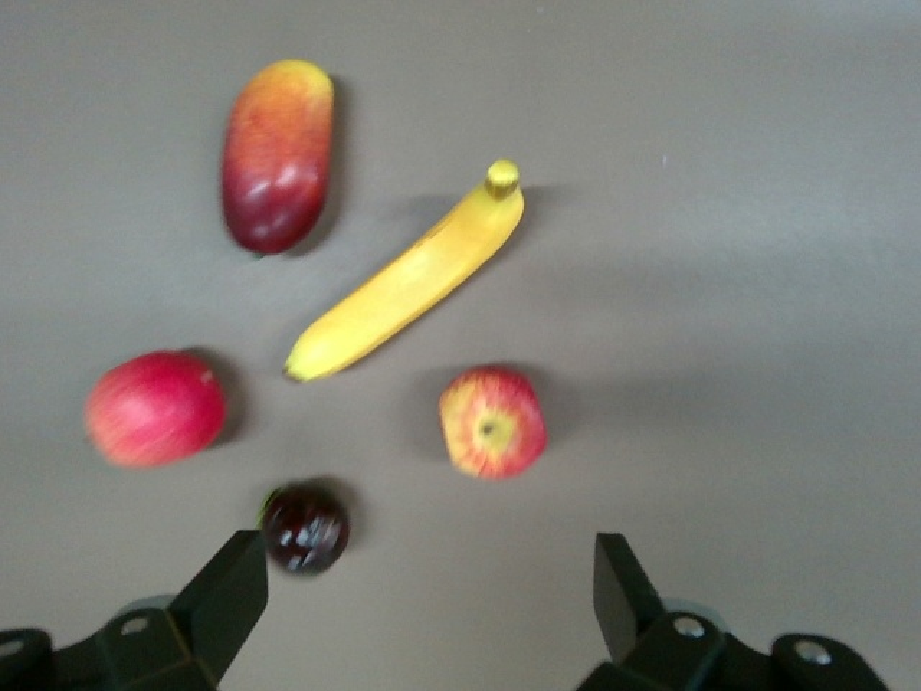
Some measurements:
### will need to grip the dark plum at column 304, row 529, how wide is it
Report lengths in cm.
Close to 6 cm.

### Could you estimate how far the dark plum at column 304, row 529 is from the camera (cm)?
It's roughly 37 cm from the lens.

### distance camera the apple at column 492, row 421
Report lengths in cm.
It's roughly 34 cm from the lens.

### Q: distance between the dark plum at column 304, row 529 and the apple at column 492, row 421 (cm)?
It comes to 15 cm.

